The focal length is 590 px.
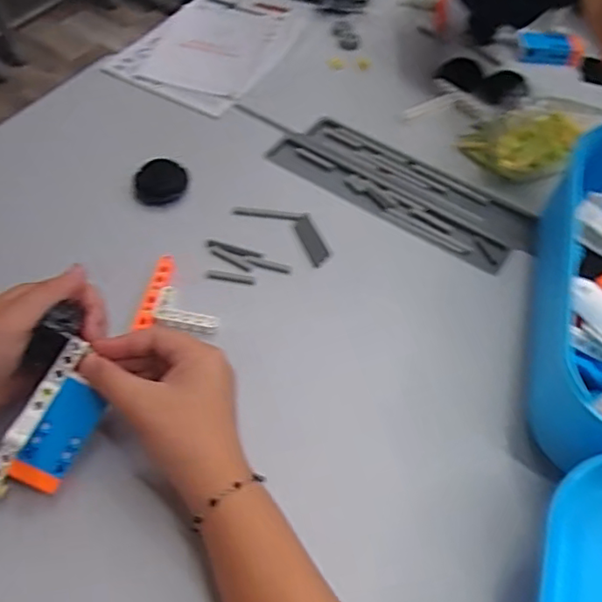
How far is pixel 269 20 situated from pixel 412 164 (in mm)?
256

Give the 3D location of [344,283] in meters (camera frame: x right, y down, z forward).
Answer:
(0.036, -0.014, 0.485)

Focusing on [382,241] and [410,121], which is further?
[410,121]

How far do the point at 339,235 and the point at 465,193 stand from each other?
5.35 inches

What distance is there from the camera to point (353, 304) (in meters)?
0.477

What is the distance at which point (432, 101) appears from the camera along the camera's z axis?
0.611 metres

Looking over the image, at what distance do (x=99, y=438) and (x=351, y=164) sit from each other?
1.089ft

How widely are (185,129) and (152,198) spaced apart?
0.421ft

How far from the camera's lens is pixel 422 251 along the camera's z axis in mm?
503

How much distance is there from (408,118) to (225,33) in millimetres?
233

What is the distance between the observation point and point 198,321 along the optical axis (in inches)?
17.45

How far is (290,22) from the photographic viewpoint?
2.184 ft

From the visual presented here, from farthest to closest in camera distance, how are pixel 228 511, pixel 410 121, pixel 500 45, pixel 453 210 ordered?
pixel 500 45
pixel 410 121
pixel 453 210
pixel 228 511

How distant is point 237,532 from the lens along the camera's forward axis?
31.5 centimetres

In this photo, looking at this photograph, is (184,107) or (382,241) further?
(184,107)

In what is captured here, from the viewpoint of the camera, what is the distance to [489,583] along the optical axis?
0.380 metres

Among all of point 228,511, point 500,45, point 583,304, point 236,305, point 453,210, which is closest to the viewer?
point 228,511

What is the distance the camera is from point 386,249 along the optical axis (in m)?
0.501

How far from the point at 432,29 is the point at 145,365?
0.542m

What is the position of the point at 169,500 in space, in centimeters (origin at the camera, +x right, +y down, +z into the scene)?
(-8.5, 12.9, 37.9)

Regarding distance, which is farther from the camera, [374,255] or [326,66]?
[326,66]

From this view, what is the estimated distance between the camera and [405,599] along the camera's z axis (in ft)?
1.290

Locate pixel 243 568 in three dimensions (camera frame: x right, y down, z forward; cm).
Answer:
(-3.0, 14.1, 31.1)
